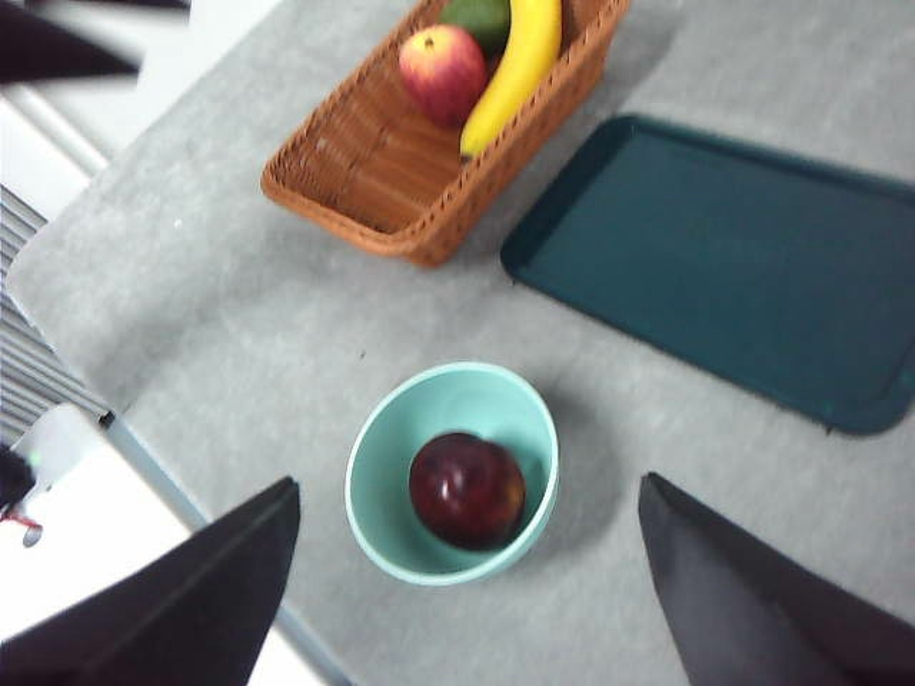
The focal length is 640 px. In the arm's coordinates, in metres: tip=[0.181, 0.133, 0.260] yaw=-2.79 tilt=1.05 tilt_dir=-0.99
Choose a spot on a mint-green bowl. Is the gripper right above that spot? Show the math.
Mint-green bowl: pixel (383, 493)
Where the gripper would land: below the picture
Offset right in the picture ≈ -0.128 m
Offset up in the picture ≈ 0.096 m
Picture right, in the arm's axes = (cos(yaw), sin(yaw)) = (cos(-2.79), sin(-2.79)) = (-0.939, -0.344)
Picture up, in the arm's axes = (-sin(yaw), cos(yaw)) = (0.344, -0.939)
Move = offset right · picture right + offset up · picture up = -0.128 · (-0.939, -0.344) + 0.096 · (0.344, -0.939) = (0.153, -0.046) m
Target = tip + move = (0.181, 0.133) + (0.153, -0.046) = (0.334, 0.087) m
Length of the move = √(0.153² + (-0.046)²) = 0.160 m
Lined up (within 0.02 m)? 0.160 ≥ 0.02, so no
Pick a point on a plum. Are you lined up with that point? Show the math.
Plum: pixel (468, 490)
Where the gripper would land: below the picture
Offset right in the picture ≈ -0.068 m
Offset up in the picture ≈ 0.079 m
Picture right, in the arm's axes = (cos(yaw), sin(yaw)) = (cos(-2.79), sin(-2.79)) = (-0.939, -0.344)
Picture up, in the arm's axes = (-sin(yaw), cos(yaw)) = (0.344, -0.939)
Move = offset right · picture right + offset up · picture up = -0.068 · (-0.939, -0.344) + 0.079 · (0.344, -0.939) = (0.091, -0.051) m
Target = tip + move = (0.181, 0.133) + (0.091, -0.051) = (0.272, 0.082) m
Length of the move = √(0.091² + (-0.051)²) = 0.104 m
Lined up (within 0.02 m)? 0.104 ≥ 0.02, so no
